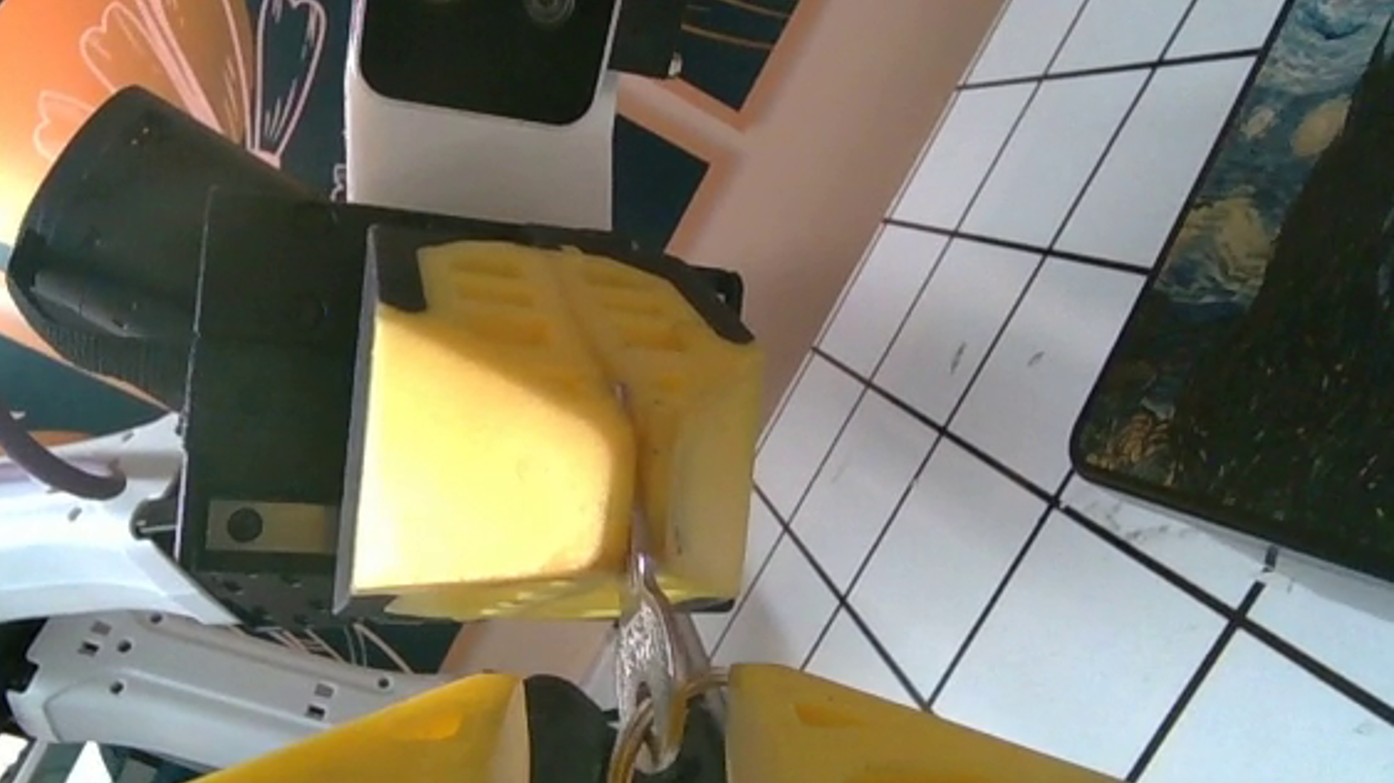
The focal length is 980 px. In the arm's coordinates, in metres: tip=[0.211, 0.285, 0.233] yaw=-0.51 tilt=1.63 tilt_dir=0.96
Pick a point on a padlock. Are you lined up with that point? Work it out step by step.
Padlock: at (659, 655)
Spot straight below the gripper: below the picture
Gap right in the picture ≈ 0.009 m
Gap up in the picture ≈ -0.001 m
Picture right, in the arm's axes = (cos(yaw), sin(yaw)) = (cos(-0.51), sin(-0.51)) = (0.873, -0.488)
Picture up, in the arm's axes = (-sin(yaw), cos(yaw)) = (0.488, 0.873)
Move = gap right × picture right + gap up × picture up = 0.009 × (0.873, -0.488) + (-0.001) × (0.488, 0.873) = (0.007, -0.005) m
Goal = tip + move = (0.211, 0.285) + (0.007, -0.005) = (0.218, 0.280) m
Length of the move = √(0.007² + (-0.005)²) = 0.009 m
Lined up (within 0.02 m)? 0.009 < 0.02, so yes
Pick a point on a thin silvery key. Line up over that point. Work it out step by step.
Thin silvery key: at (652, 608)
Spot straight below the gripper: below the picture
Gap right in the picture ≈ 0.012 m
Gap up in the picture ≈ 0.002 m
Picture right, in the arm's axes = (cos(yaw), sin(yaw)) = (cos(-0.51), sin(-0.51)) = (0.873, -0.488)
Picture up, in the arm's axes = (-sin(yaw), cos(yaw)) = (0.488, 0.873)
Move = gap right × picture right + gap up × picture up = 0.012 × (0.873, -0.488) + 0.002 × (0.488, 0.873) = (0.011, -0.004) m
Goal = tip + move = (0.211, 0.285) + (0.011, -0.004) = (0.222, 0.281) m
Length of the move = √(0.011² + (-0.004)²) = 0.012 m
Lined up before moving (within 0.02 m)? 0.012 < 0.02, so yes
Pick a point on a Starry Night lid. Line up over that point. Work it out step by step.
Starry Night lid: at (1296, 298)
Spot straight below the gripper: below the picture
Gap right in the picture ≈ 0.079 m
Gap up in the picture ≈ 0.133 m
Picture right, in the arm's axes = (cos(yaw), sin(yaw)) = (cos(-0.51), sin(-0.51)) = (0.873, -0.488)
Picture up, in the arm's axes = (-sin(yaw), cos(yaw)) = (0.488, 0.873)
Move = gap right × picture right + gap up × picture up = 0.079 × (0.873, -0.488) + 0.133 × (0.488, 0.873) = (0.134, 0.078) m
Goal = tip + move = (0.211, 0.285) + (0.134, 0.078) = (0.345, 0.363) m
Length of the move = √(0.134² + 0.078²) = 0.155 m
Lined up before moving (within 0.02 m)? 0.155 ≥ 0.02, so no
